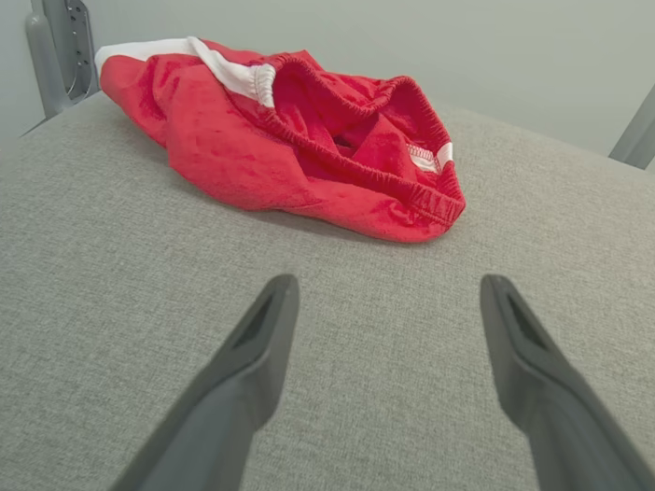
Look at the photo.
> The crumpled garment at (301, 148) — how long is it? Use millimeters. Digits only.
239
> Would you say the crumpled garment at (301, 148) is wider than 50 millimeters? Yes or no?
Yes.
